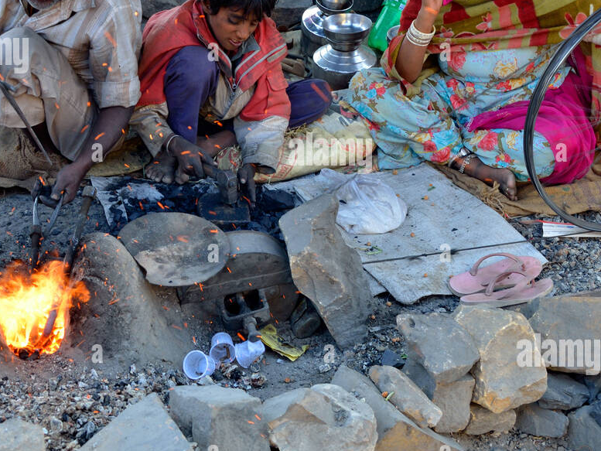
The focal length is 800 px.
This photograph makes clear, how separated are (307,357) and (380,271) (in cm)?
56

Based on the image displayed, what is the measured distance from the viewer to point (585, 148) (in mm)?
3894

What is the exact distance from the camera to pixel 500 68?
406 cm

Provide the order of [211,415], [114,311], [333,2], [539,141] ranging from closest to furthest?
[211,415] → [114,311] → [539,141] → [333,2]

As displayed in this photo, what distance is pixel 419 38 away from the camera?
12.7ft

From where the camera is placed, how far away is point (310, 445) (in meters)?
2.35

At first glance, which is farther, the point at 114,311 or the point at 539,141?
the point at 539,141

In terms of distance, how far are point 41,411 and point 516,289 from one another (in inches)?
74.0

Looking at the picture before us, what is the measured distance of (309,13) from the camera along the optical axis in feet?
16.1

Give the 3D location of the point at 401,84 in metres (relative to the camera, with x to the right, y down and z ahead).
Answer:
(0.53, -0.74, 4.20)

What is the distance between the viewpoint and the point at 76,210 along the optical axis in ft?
11.7

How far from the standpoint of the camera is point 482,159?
401 centimetres

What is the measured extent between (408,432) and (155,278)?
107 cm

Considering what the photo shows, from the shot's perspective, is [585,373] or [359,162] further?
[359,162]

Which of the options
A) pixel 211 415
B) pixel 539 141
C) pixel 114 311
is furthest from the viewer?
pixel 539 141

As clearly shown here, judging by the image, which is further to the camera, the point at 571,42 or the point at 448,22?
the point at 448,22

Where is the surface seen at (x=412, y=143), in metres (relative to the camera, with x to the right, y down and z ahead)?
(0.58, -0.43, 4.15)

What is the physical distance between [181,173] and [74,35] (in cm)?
75

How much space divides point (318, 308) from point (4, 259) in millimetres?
1274

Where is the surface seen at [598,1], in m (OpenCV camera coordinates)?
(1.44, -1.08, 3.78)

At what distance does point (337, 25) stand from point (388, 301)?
6.41 feet

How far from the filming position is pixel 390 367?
2.74 metres

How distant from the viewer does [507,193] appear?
3.92 meters
